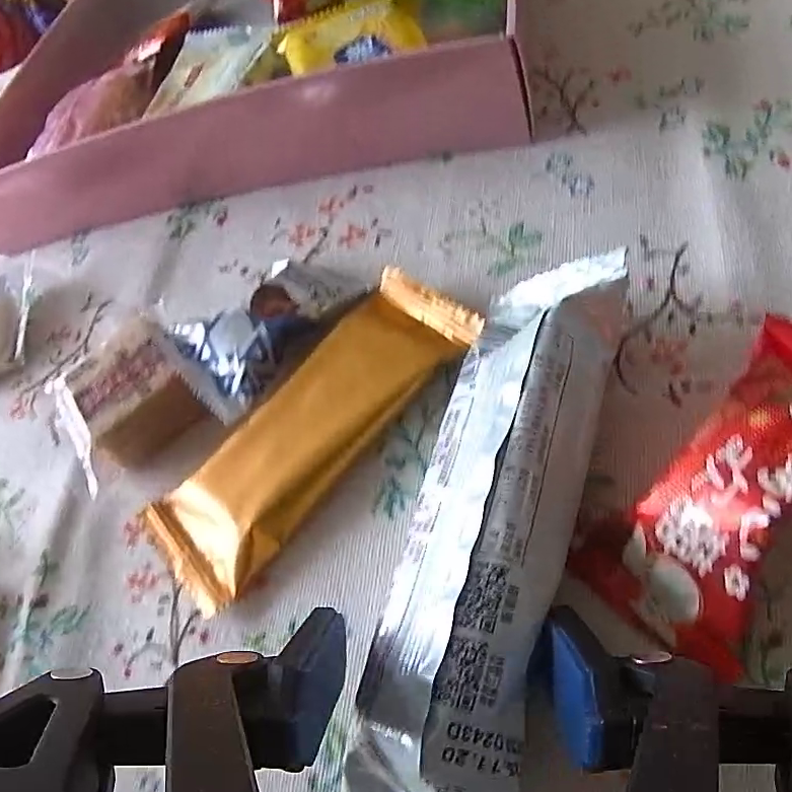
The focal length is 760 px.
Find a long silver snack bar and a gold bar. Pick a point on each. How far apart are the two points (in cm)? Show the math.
Long silver snack bar: at (503, 474), depth ≈ 12.7 cm
Gold bar: at (310, 453), depth ≈ 19.5 cm
Gap in the image plane ≈ 4.5 cm
Depth gap = 19.5 − 12.7 = 6.8 cm
Distance = √(gap in the image plane² + depth gap²) = √(4.5² + 6.8²) = 8.2 cm
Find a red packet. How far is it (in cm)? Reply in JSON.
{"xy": [757, 494], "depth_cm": 13.7}
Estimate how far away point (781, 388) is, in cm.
14.9
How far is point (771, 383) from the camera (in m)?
0.151
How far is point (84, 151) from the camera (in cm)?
25.1
